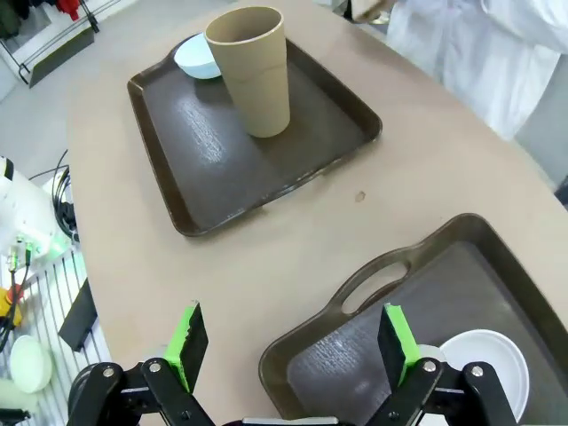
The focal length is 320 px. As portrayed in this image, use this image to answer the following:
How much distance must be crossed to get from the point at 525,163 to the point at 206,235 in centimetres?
44.6

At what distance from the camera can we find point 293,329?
0.29 meters

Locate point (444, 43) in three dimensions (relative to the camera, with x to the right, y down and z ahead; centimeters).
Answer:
(27.6, -31.0, 44.8)

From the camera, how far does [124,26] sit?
2572mm

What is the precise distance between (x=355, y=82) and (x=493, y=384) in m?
0.47

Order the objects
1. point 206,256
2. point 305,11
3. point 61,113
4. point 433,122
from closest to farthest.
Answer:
1. point 206,256
2. point 433,122
3. point 305,11
4. point 61,113

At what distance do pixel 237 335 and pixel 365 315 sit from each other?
13.4cm

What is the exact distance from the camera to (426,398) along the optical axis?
77mm

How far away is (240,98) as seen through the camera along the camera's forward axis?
0.35 m

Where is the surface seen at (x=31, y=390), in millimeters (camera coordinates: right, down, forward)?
(-470, 309, 400)

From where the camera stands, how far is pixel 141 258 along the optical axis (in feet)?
1.23

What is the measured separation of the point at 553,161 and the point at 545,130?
0.823 ft

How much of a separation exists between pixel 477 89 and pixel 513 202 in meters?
0.24

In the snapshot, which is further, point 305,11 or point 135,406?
point 305,11

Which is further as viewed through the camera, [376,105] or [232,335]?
[376,105]

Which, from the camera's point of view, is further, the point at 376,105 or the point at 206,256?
the point at 376,105

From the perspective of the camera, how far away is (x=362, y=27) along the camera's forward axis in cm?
192.0

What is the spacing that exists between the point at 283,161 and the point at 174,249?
0.17 m

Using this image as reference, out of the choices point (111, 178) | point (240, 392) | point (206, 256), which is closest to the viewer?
point (240, 392)

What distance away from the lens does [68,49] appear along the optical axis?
263.0 cm

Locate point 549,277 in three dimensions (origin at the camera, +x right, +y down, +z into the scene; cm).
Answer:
(32.1, 6.6, 29.1)

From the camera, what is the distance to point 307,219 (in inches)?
14.47

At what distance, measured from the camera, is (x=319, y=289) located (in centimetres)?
33.1
